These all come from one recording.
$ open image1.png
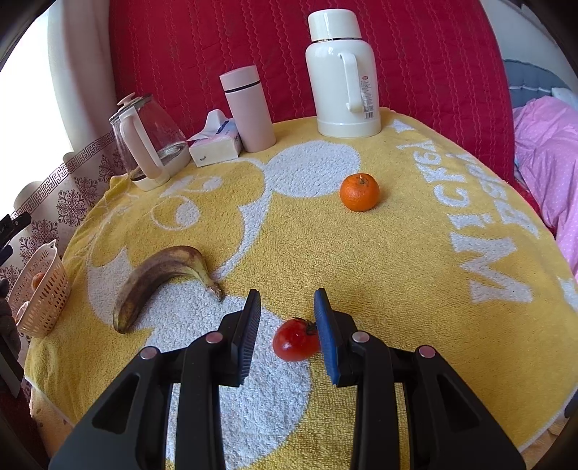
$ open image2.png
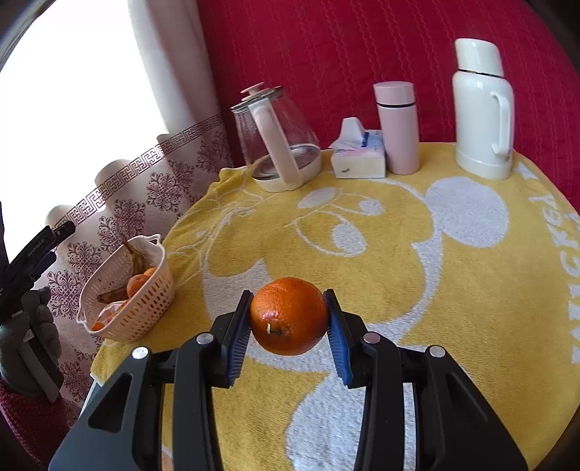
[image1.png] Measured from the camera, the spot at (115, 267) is two hundred thirty-nine millimetres away.
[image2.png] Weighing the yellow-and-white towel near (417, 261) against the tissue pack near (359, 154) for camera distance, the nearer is the yellow-and-white towel.
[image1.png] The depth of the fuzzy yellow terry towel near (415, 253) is one hundred sixty-four millimetres.
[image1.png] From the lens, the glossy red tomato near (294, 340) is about one hundred seventeen millimetres away.
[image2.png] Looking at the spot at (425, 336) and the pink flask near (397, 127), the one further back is the pink flask near (397, 127).
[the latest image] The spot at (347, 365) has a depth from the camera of sixty-eight millimetres.
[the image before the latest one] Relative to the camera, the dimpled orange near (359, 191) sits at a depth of one hundred ninety-six millimetres.
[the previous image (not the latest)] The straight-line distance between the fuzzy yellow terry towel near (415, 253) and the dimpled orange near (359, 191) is seventy-six millimetres.
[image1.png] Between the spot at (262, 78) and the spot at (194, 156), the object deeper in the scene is the spot at (262, 78).
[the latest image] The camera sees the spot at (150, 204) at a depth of six hundred sixteen millimetres.
